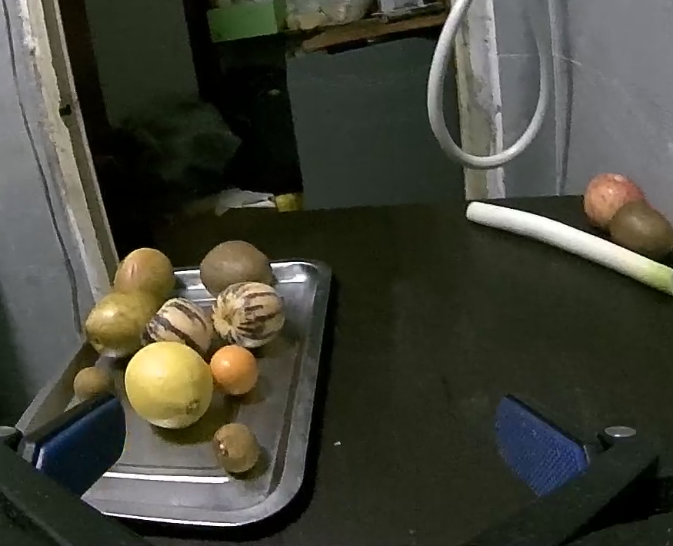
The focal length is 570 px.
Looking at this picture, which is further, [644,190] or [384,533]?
[644,190]

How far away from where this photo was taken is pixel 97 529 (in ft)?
0.202

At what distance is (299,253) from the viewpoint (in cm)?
58.5

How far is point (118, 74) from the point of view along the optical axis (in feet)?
6.249

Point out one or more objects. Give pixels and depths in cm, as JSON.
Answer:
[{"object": "kiwi", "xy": [643, 230], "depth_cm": 45.6}, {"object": "black table", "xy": [458, 345], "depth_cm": 41.0}, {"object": "leek", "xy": [574, 247], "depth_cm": 49.3}, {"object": "white hose", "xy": [436, 76], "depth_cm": 71.2}, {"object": "steel tray", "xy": [304, 407], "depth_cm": 34.9}, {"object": "red apple", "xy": [612, 200], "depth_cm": 51.1}]

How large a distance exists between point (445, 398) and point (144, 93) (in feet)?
6.340

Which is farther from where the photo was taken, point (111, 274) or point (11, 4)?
point (111, 274)

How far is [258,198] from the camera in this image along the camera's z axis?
184.6 centimetres

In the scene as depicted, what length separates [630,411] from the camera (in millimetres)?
318

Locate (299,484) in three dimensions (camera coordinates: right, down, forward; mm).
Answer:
(-19, 112, 291)

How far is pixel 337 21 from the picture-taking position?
1.972 metres

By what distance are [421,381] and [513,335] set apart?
0.274 ft

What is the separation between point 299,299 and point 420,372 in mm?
146

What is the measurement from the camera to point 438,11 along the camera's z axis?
1217 millimetres

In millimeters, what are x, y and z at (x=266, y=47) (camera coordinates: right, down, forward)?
(-257, -842, 2026)

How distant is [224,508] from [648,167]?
495mm

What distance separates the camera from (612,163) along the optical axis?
0.615m

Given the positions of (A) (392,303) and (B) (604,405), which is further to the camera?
(A) (392,303)
